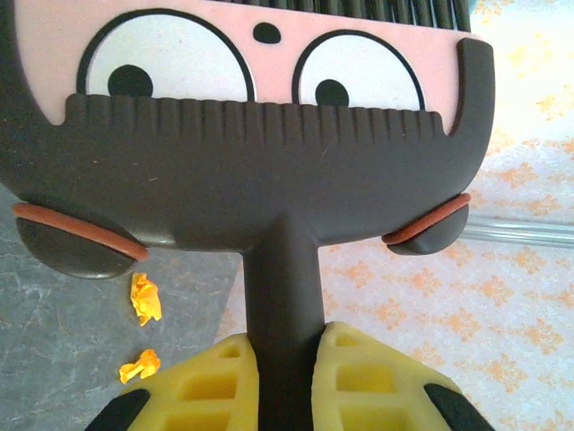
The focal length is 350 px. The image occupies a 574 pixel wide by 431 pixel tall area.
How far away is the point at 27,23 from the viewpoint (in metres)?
0.077

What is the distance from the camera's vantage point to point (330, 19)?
0.097 m

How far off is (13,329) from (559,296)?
768 millimetres

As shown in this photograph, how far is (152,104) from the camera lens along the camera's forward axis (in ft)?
0.260

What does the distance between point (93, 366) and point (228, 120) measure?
13.01 inches

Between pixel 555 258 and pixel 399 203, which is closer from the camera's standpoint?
pixel 399 203

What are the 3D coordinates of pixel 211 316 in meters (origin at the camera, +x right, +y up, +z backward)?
(-0.113, -0.159, -0.558)

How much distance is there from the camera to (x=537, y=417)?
0.518 meters

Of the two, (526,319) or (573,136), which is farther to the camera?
(526,319)

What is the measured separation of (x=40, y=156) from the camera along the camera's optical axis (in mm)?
73

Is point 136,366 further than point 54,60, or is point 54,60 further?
point 136,366

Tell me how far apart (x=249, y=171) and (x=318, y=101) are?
2.8cm

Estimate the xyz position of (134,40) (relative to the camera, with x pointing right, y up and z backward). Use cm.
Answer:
(-3.5, 4.2, -8.3)

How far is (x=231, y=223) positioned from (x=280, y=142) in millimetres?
23

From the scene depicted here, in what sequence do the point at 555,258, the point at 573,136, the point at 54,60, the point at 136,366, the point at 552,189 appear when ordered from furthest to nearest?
the point at 555,258, the point at 552,189, the point at 573,136, the point at 136,366, the point at 54,60

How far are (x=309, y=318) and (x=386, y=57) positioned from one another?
7.5 cm

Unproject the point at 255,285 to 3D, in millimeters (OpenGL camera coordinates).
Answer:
(-7, -17, -86)

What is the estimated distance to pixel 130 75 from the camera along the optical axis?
82 mm

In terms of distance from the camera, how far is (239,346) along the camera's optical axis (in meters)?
0.083

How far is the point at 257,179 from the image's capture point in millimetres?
83

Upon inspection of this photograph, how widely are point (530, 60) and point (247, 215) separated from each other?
524 mm

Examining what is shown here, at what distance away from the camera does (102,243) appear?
0.258 ft

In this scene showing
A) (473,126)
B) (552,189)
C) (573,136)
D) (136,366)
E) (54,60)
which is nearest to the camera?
(54,60)
